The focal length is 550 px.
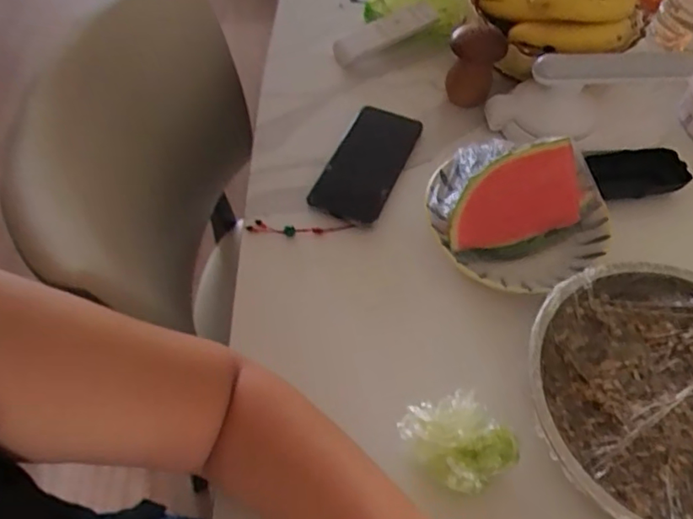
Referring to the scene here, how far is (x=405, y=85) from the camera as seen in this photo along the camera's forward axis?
2.219 ft

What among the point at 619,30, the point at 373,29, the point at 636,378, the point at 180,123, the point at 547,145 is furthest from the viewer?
the point at 180,123

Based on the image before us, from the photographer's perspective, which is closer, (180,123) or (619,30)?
(619,30)

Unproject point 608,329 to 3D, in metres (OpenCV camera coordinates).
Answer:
(0.212, 0.056, 0.446)

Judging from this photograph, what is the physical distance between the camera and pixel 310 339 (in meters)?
0.57

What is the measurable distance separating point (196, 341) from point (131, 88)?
690 millimetres

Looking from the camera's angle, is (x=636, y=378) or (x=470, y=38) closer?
(x=636, y=378)

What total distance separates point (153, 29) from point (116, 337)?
2.238ft

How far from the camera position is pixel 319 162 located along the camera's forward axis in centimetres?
60.2

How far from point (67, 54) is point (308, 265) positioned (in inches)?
27.41

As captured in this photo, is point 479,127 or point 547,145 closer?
point 547,145

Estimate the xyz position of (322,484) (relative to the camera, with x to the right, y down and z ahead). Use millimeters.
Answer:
(-14, 134, 328)

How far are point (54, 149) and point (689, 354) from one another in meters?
1.09

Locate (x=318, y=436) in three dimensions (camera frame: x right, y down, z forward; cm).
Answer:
(-1.8, 11.2, 34.9)

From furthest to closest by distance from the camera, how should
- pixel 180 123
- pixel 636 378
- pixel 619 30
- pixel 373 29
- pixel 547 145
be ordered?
pixel 180 123, pixel 373 29, pixel 619 30, pixel 547 145, pixel 636 378

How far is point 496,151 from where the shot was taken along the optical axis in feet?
1.80

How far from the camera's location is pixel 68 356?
0.28 metres

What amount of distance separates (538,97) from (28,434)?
544mm

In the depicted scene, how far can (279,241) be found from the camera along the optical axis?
55.4cm

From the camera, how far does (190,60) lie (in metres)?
0.86

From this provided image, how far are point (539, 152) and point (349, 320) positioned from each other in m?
0.25

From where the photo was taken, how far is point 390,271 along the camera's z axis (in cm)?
54.4

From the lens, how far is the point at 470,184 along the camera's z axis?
0.52m
